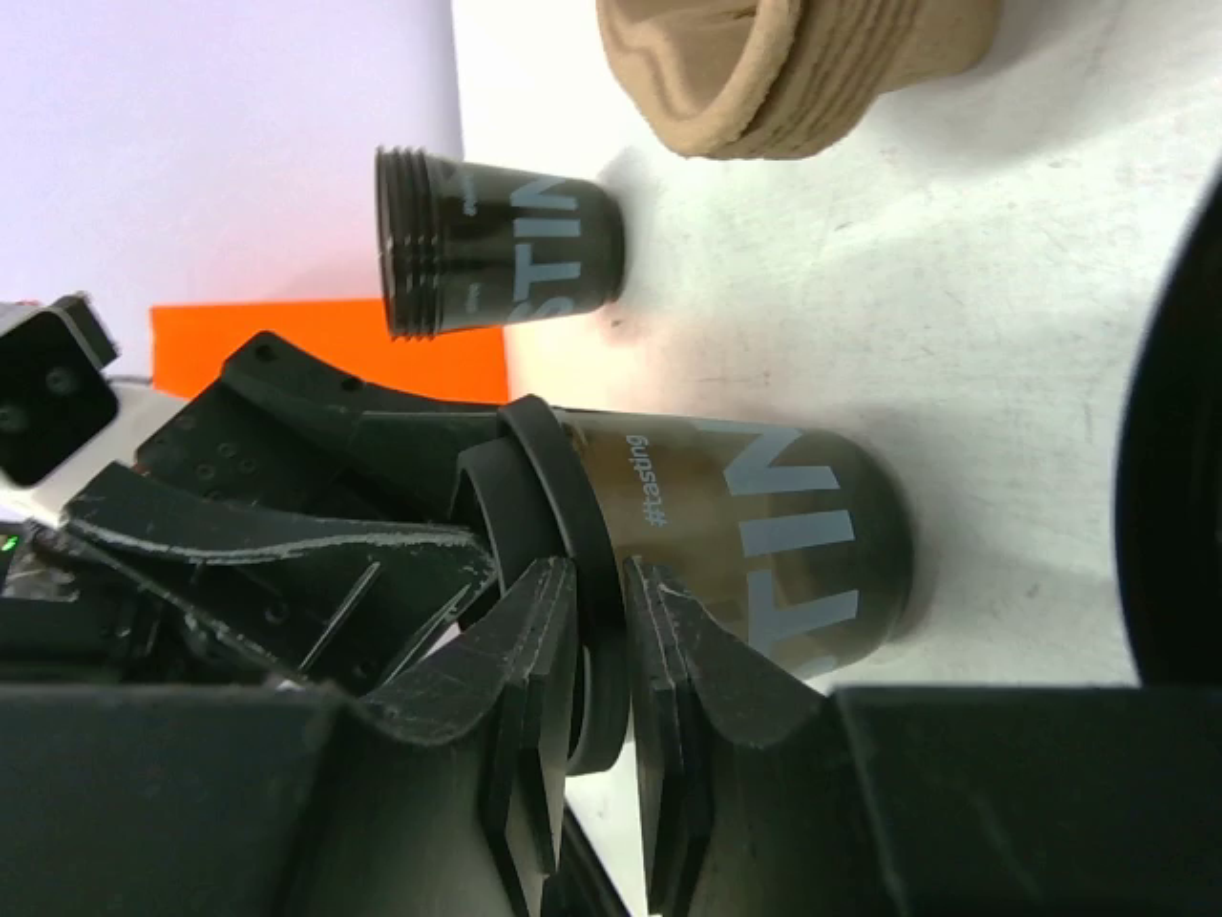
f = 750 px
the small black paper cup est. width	2.8 inches
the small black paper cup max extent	4.4 inches
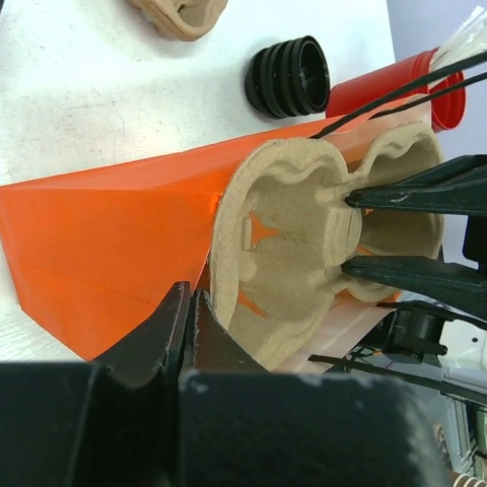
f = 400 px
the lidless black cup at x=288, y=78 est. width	4.3 inches
